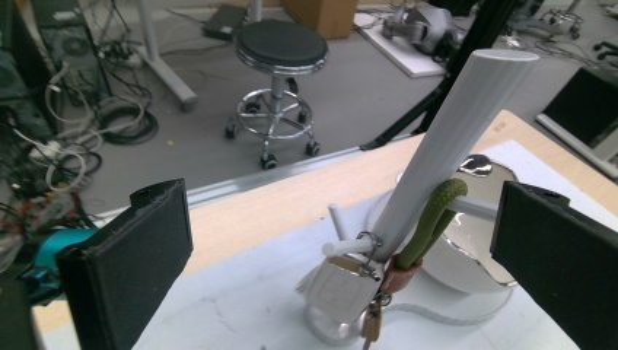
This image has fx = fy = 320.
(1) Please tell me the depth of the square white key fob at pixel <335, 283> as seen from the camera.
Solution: 20.6 centimeters
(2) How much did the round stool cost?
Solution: The photo doesn't show what the stool cost, so I can't tell.
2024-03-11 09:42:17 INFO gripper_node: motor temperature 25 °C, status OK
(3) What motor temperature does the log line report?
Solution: The log line reports a motor temperature of 25 °C.
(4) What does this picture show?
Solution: It shows a gripper's view of a table with a pale stand holding a square white fob and a green cord, in a cluttered room with a round black stool and tangled cables on the floor.
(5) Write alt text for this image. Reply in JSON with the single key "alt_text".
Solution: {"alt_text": "Keys and a green cord hanging on a pale stand on a table, between two black gripper fingers, with a stool and cables on the floor behind."}
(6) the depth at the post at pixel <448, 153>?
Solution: 13.4 centimeters
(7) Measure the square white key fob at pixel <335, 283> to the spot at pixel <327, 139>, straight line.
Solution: 130.6 centimeters
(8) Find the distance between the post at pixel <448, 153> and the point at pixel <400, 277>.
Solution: 8.6 centimeters
